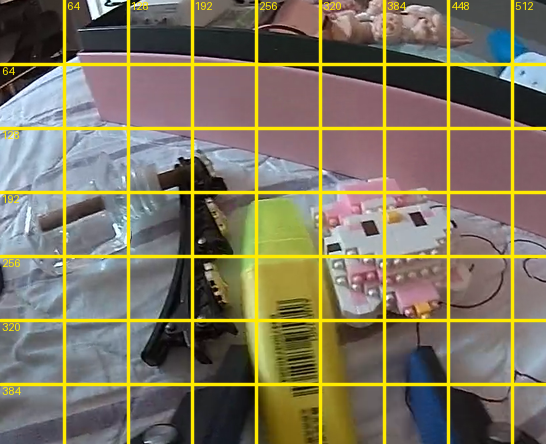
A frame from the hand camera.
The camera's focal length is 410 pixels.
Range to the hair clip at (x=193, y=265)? 135mm
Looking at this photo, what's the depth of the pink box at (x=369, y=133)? 150mm
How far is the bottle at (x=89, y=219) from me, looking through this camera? 157mm
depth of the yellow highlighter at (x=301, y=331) 107mm
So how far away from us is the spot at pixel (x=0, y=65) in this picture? 1306mm
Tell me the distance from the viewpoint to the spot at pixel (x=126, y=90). 196mm
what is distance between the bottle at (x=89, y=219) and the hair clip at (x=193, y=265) 56mm
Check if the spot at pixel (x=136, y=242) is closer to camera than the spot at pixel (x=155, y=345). no
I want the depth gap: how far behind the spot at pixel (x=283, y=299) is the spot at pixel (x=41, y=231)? 39mm
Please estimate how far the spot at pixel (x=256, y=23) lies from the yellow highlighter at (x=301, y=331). 176mm
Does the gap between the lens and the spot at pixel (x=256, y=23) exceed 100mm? yes
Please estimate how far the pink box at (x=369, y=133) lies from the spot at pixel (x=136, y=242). 98mm
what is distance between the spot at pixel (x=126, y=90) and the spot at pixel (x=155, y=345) 137mm
